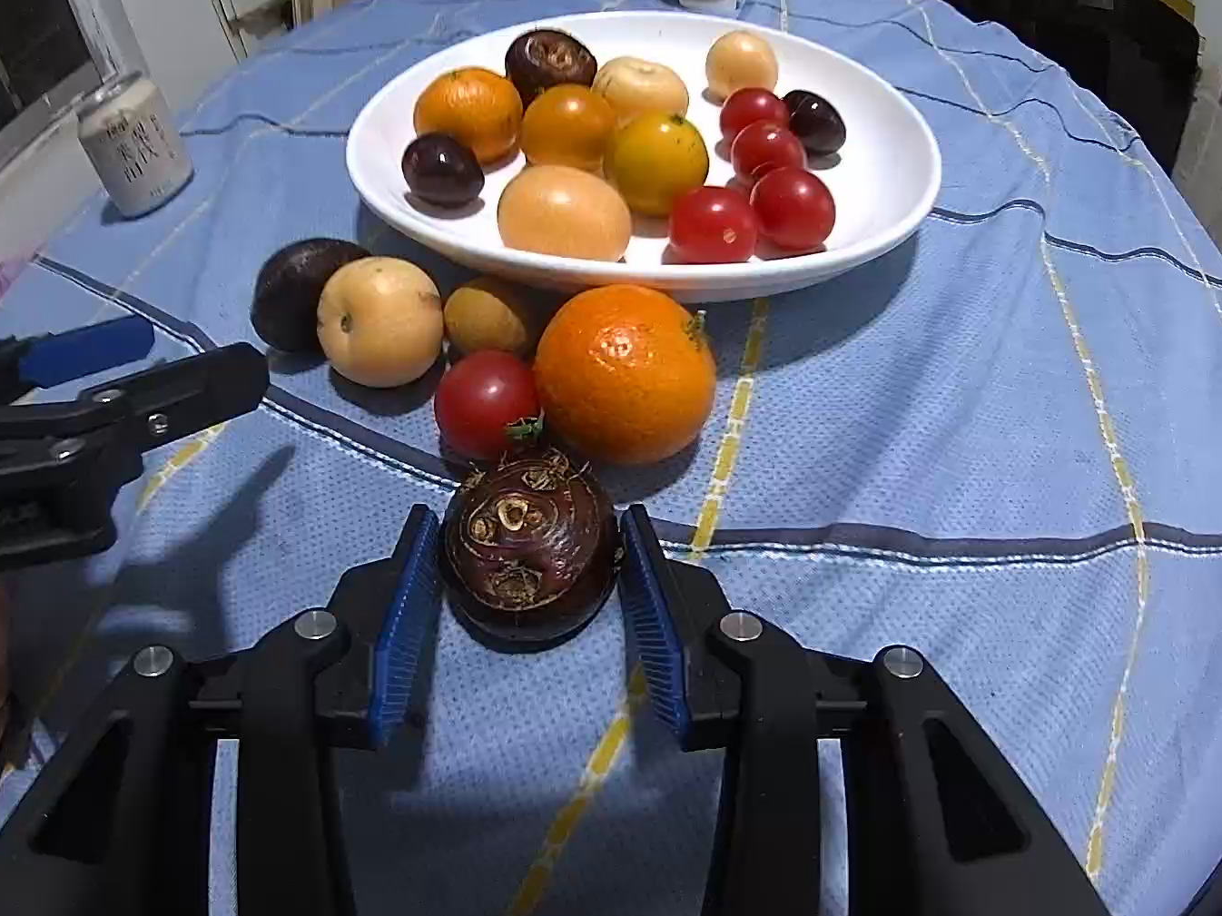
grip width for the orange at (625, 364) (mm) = 42
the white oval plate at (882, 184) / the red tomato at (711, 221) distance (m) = 0.10
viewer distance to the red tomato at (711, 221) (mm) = 155
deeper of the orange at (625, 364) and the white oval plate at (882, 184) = white oval plate
